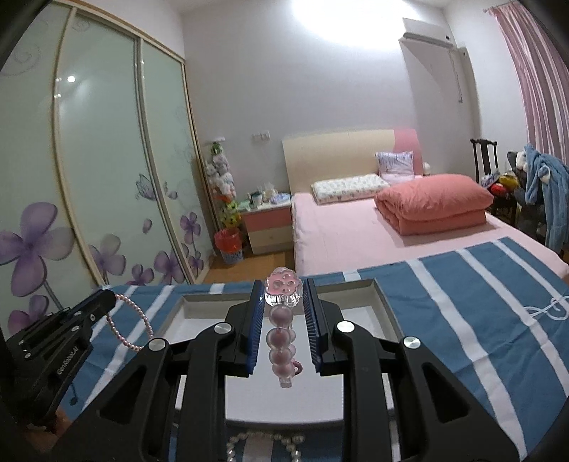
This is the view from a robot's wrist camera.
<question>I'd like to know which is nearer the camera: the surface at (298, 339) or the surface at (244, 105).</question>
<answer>the surface at (298, 339)</answer>
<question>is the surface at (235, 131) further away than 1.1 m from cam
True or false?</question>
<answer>true</answer>
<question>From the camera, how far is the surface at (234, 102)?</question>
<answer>1.91 m</answer>
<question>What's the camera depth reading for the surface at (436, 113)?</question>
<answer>1.81 m</answer>
